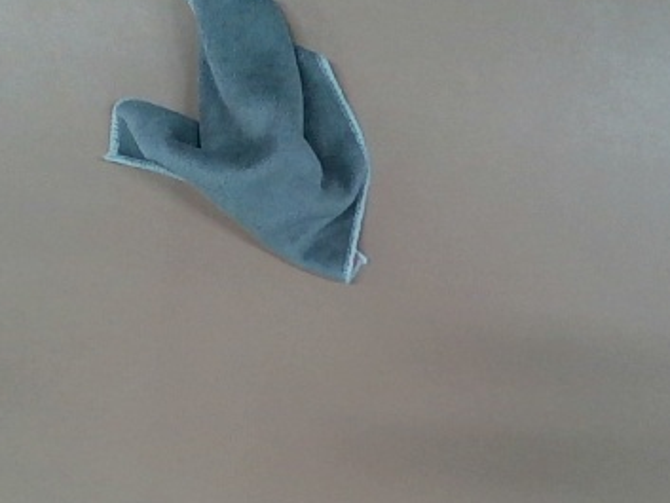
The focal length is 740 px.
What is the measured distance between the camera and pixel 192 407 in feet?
1.96

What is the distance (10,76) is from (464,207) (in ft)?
1.16

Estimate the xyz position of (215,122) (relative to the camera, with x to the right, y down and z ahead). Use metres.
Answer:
(-0.086, -0.092, 0.537)

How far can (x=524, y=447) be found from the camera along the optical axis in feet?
2.03

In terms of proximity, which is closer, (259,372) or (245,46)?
(245,46)

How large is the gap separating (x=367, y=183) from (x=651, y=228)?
23.1 centimetres

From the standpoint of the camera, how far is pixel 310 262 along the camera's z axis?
1.881 feet

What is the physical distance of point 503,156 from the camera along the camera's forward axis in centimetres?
57.8

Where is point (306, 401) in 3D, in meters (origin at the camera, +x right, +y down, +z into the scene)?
(-0.024, 0.125, 0.601)

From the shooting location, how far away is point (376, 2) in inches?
21.86

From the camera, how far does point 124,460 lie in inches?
23.64

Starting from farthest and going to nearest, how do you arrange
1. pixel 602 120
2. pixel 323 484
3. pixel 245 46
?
pixel 323 484 → pixel 602 120 → pixel 245 46

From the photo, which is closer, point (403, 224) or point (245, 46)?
point (245, 46)

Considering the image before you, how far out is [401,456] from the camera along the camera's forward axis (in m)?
0.61

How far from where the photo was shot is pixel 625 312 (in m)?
0.60

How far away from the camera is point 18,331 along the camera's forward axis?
1.893ft

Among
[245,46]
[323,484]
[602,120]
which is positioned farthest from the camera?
[323,484]

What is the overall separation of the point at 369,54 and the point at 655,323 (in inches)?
12.51

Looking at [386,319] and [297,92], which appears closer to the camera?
[297,92]

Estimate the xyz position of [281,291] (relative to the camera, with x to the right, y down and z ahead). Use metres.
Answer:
(-0.043, 0.033, 0.585)

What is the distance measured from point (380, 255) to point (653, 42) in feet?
0.84

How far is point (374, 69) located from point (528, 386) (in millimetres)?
284

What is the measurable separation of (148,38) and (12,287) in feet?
0.72
